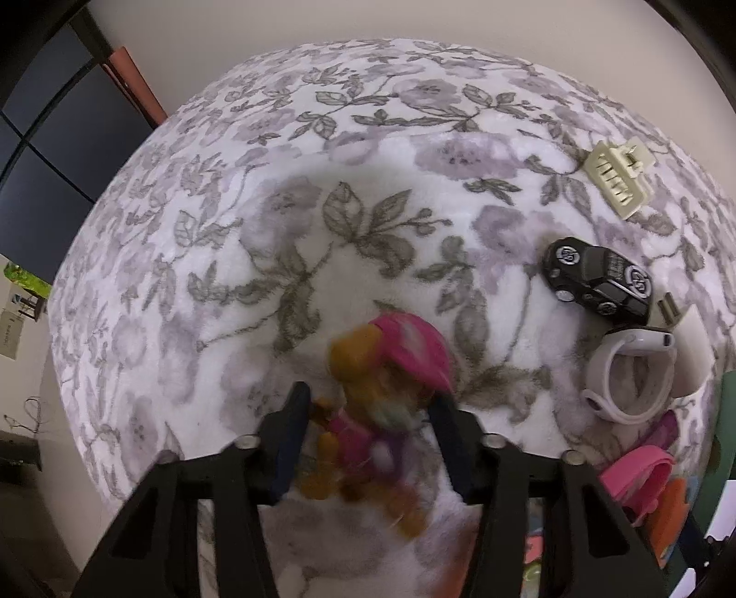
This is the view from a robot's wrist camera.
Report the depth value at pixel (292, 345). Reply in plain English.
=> The camera is 0.143 meters from pixel (292, 345).
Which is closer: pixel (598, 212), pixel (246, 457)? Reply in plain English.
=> Looks like pixel (246, 457).
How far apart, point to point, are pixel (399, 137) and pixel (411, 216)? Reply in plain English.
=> Around 0.066 meters.
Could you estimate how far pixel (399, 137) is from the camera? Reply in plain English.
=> It's roughly 0.167 meters from the lens.
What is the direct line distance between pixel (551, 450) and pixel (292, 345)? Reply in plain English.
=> It's about 0.141 meters.
